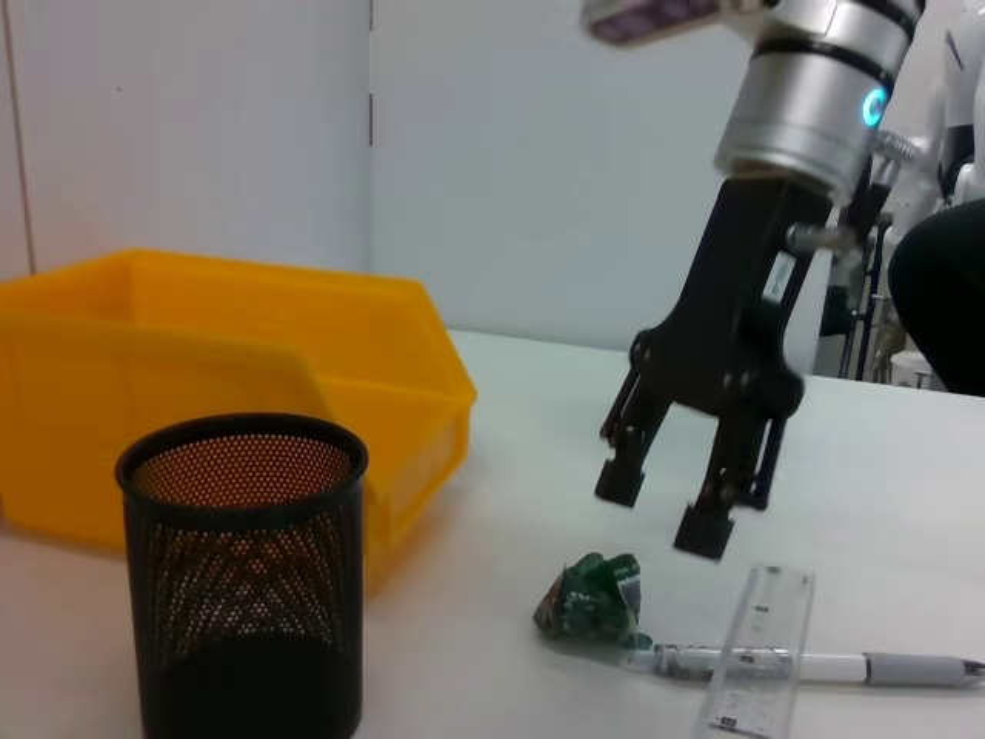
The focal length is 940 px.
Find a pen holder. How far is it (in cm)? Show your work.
Position in the image: (257, 599)
Edges: (130, 576), (360, 576)
Size in the image = 360 − 130 = 230 px
Actual size ≈ 7.5 cm
Depth = focal length × actual size / size in the image = 940 × 7.5 / 230 = 30.7 cm
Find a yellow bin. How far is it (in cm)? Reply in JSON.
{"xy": [125, 345], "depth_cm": 40.8}
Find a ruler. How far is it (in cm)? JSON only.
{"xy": [750, 696], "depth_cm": 35.7}
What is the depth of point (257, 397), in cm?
39.7
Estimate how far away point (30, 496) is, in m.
0.464
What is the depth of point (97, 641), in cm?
39.2
